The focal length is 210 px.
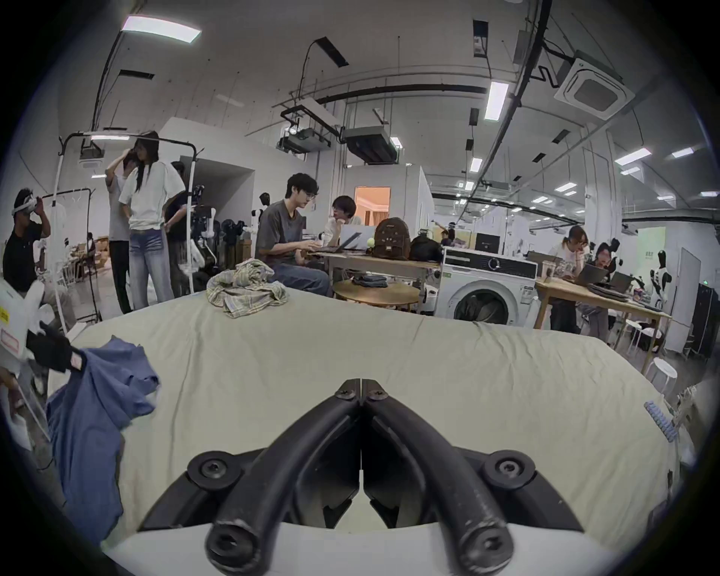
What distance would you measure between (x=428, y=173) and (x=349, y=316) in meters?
7.75

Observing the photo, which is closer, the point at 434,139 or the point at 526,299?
the point at 526,299

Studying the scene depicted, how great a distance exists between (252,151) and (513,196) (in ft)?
27.25

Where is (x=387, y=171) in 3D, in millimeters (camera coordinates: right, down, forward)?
(811, -3431, 5659)

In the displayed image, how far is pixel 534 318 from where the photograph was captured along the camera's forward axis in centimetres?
102.2

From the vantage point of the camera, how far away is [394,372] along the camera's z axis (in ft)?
1.51

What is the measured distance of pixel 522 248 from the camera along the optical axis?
18.896 ft

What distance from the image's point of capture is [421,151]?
6236 mm

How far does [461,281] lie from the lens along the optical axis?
113.4 cm

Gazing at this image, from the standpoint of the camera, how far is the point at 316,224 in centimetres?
595.7

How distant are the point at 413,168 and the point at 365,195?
65.03 inches

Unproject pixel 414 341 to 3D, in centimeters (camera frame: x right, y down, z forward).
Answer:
(16.7, 16.2, 62.5)

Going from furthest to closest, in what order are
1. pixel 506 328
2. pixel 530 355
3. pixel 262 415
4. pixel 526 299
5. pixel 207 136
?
pixel 207 136 > pixel 526 299 > pixel 506 328 > pixel 530 355 > pixel 262 415

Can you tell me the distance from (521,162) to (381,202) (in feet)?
18.15

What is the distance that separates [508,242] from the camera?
6.06m

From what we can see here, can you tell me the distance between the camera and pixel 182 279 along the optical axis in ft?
7.30

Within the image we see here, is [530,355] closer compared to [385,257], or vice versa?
[530,355]

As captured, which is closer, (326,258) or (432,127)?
(326,258)

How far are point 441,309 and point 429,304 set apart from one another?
0.30 m

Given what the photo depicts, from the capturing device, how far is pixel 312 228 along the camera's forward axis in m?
6.01

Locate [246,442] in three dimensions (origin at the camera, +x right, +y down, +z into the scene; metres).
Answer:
(-0.169, 0.230, 0.233)

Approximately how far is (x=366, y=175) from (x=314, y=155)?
5.634 ft

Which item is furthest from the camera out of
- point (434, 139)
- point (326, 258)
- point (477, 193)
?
point (477, 193)
